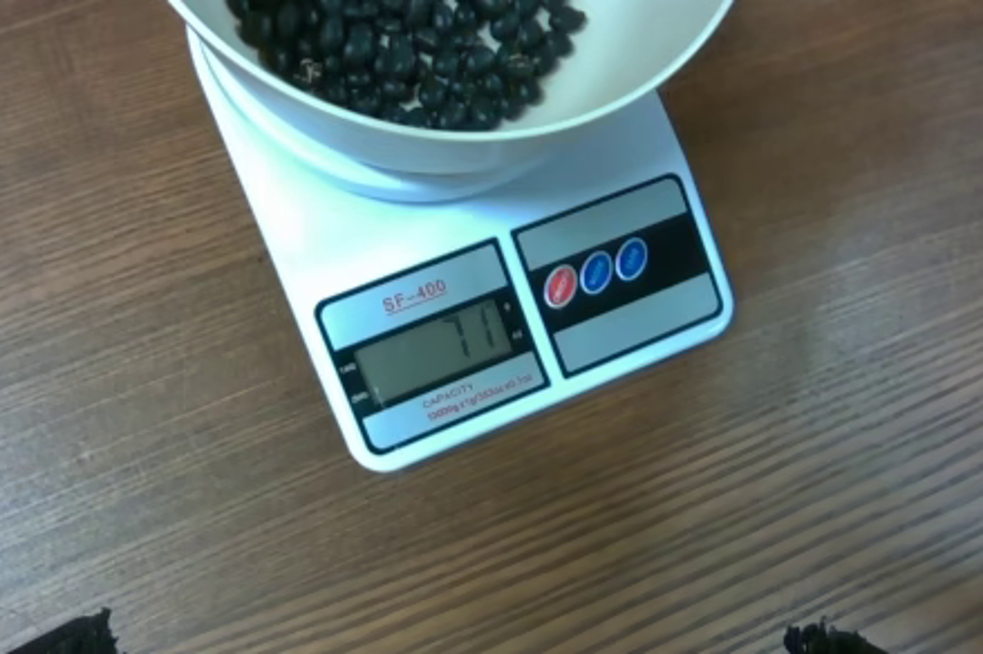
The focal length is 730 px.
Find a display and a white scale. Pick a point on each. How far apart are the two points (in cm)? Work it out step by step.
Display: pixel (455, 343), depth ≈ 25.1 cm
White scale: pixel (489, 301), depth ≈ 25.3 cm
Difference in the image plane ≈ 1.9 cm
Depth difference = 25.3 − 25.1 = 0.2 cm
Distance = √(difference in the image plane² + depth difference²) = √(1.9² + 0.2²) = 1.9 cm
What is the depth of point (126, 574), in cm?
24.7
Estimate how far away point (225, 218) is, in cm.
26.0
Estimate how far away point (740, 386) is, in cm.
28.7
